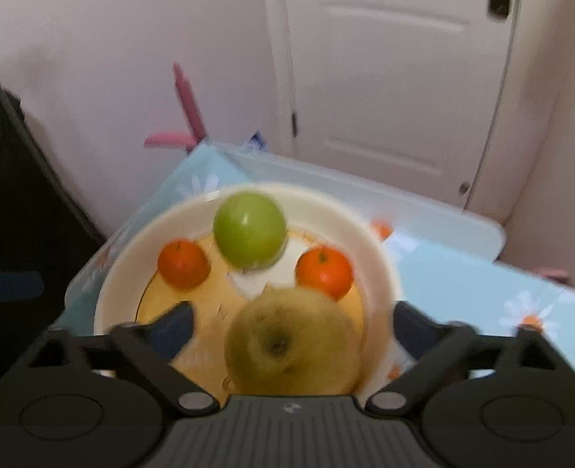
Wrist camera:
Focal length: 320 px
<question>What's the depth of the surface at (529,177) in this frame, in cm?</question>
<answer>around 95.3cm</answer>
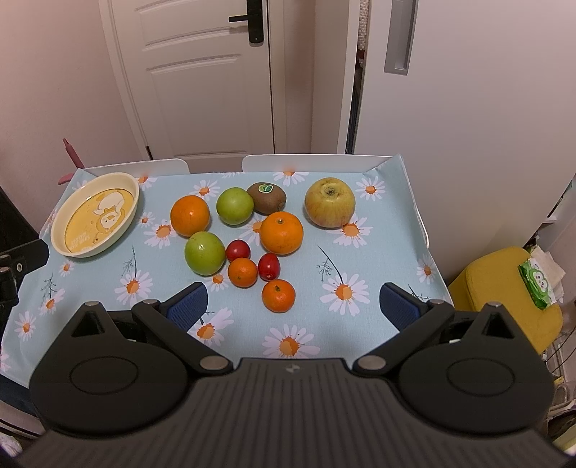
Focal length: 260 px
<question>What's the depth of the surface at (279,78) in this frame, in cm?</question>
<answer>around 115.3cm</answer>
